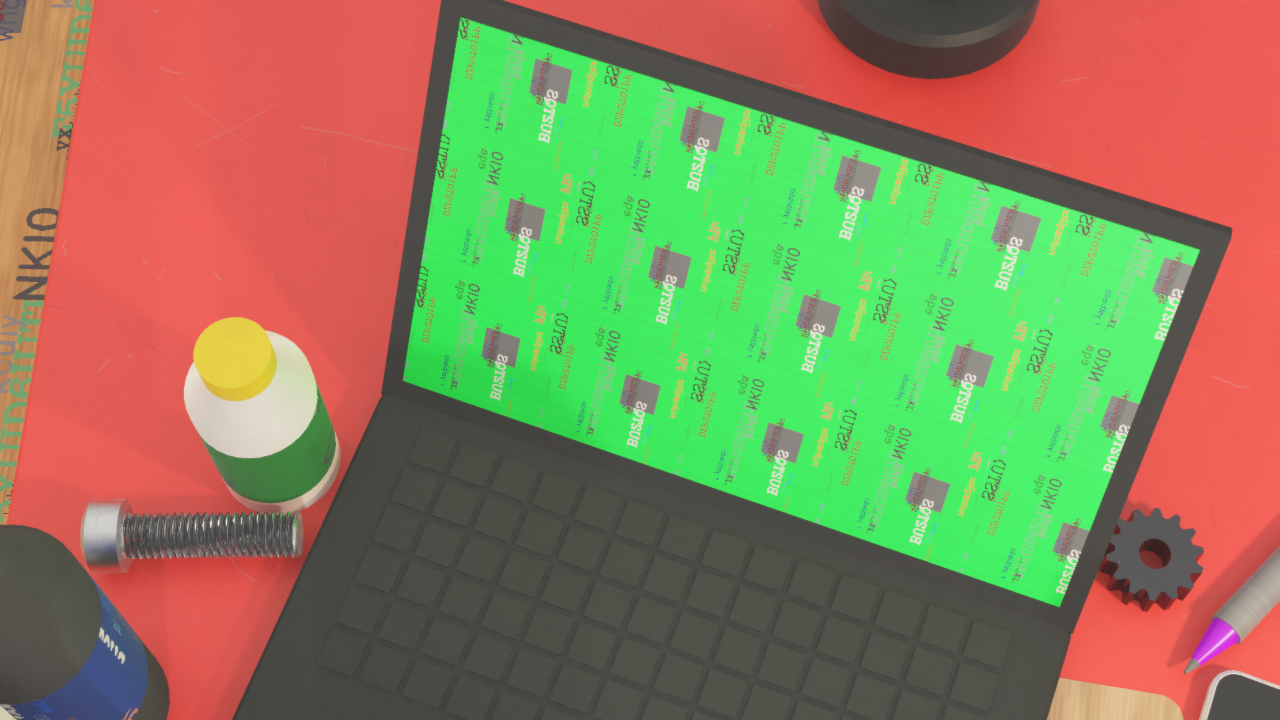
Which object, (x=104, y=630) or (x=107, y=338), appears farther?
(x=107, y=338)

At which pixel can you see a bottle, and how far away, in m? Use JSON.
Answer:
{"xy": [261, 417], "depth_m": 0.816}

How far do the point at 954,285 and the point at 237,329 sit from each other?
0.28m

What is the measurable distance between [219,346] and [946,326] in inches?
11.07

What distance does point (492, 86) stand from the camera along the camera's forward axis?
0.81 m

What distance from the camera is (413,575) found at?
0.87m

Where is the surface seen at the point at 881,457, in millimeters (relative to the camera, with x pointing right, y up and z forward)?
(98, -39, 842)

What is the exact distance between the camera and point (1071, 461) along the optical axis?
816mm

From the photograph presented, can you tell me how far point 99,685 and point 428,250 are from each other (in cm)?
21.9

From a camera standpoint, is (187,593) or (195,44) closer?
(187,593)

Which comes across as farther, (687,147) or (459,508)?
(459,508)

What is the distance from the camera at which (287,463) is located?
2.779 ft

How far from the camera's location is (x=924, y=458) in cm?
83.6

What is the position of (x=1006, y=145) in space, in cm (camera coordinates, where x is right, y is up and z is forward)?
(17.0, 10.0, 96.5)

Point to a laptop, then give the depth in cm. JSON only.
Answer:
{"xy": [728, 406], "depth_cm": 85.2}

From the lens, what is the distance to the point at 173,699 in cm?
86.1

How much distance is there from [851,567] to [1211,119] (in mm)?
286

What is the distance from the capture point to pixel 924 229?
0.79 meters

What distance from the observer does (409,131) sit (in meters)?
0.97
